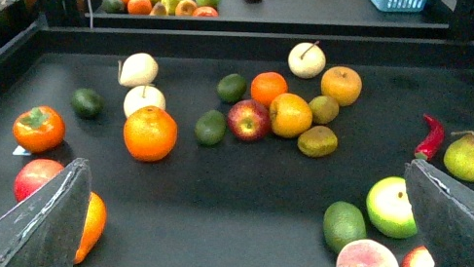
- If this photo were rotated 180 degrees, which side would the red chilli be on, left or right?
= left
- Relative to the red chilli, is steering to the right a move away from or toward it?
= toward
